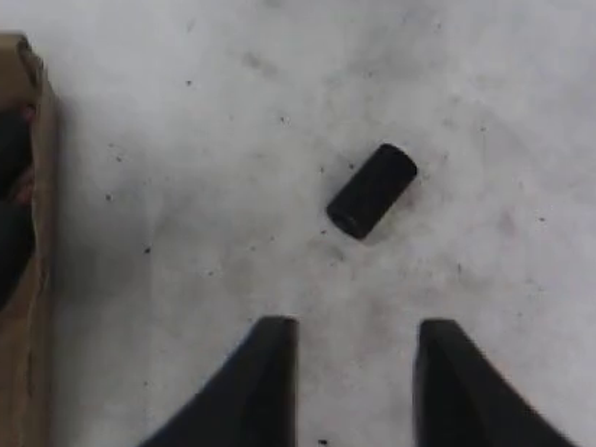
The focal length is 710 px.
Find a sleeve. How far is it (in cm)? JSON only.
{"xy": [372, 191], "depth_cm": 22.9}
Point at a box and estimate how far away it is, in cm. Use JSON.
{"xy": [41, 297], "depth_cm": 20.9}
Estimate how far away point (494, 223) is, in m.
0.251
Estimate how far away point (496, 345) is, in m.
0.238
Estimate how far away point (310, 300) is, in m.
0.233
